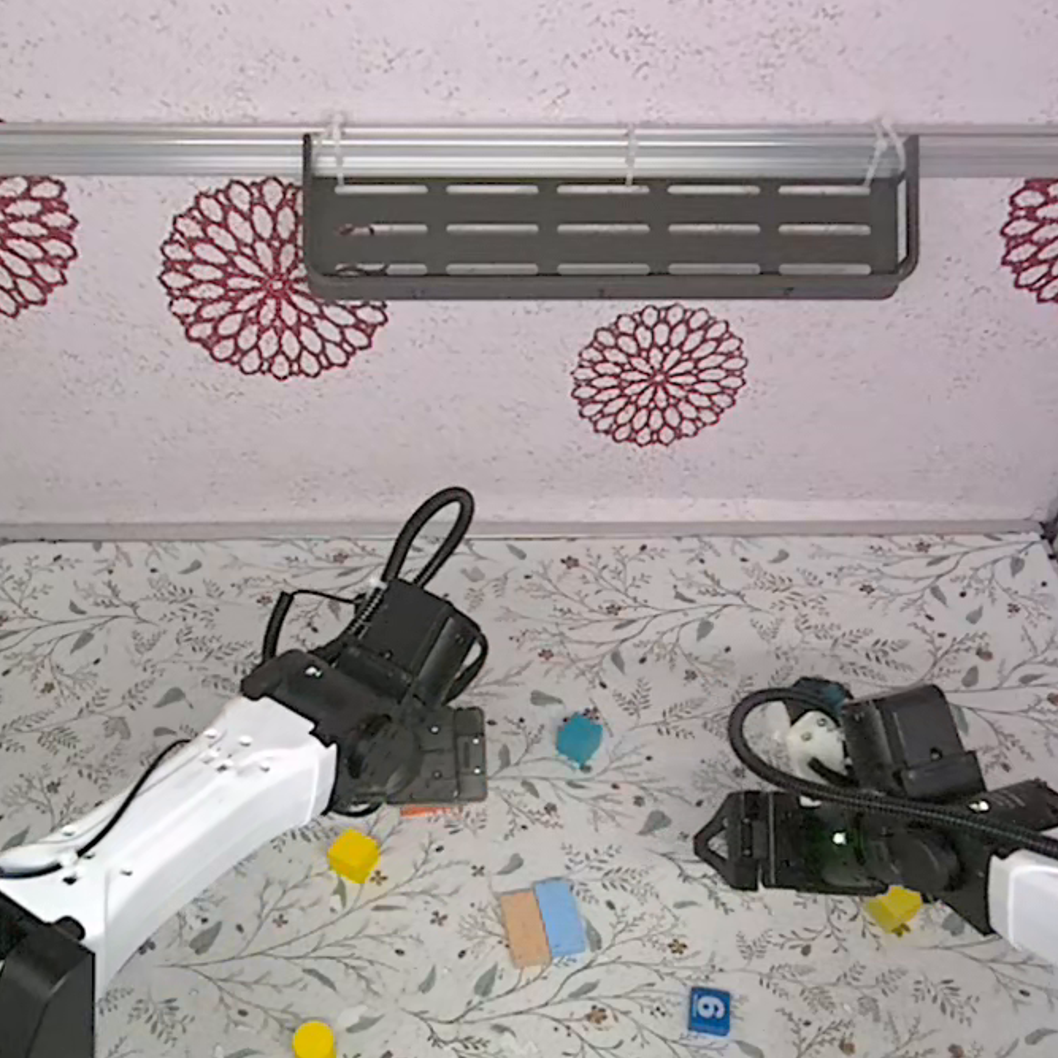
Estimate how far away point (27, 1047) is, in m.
0.45
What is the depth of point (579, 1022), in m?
0.90
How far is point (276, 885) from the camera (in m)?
0.98
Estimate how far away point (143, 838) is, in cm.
52.3
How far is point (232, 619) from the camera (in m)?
1.17
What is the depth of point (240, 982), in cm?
92.7
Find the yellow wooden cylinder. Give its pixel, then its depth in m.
(313, 1047), 0.868 m
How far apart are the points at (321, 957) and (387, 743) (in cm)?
36.1
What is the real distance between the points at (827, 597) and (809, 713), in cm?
40.8
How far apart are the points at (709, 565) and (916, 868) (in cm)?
60.2
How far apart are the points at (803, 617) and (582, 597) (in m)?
0.22
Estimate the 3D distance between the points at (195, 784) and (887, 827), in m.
0.42
